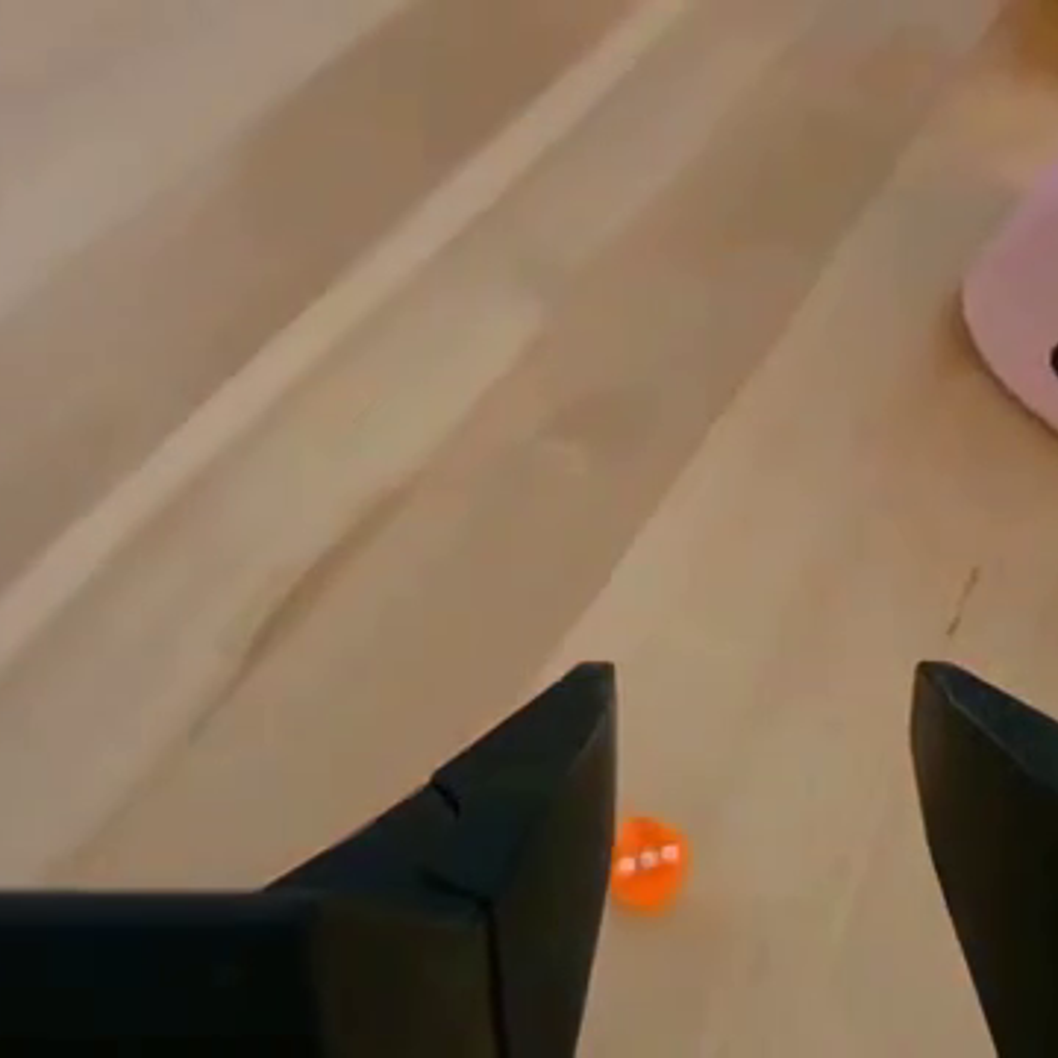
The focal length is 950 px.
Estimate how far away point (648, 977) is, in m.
0.175
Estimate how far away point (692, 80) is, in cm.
28.8
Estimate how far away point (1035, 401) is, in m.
0.256
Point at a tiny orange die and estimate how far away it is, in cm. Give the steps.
Pixel: (645, 865)
Opposite edges: (650, 818), (650, 915)
Size in pixels = 915 − 818 = 97 px
True size ≈ 1.8 cm
Distance from the camera = focal length × true size / size in pixels = 950 × 1.8 / 97 = 17.6 cm
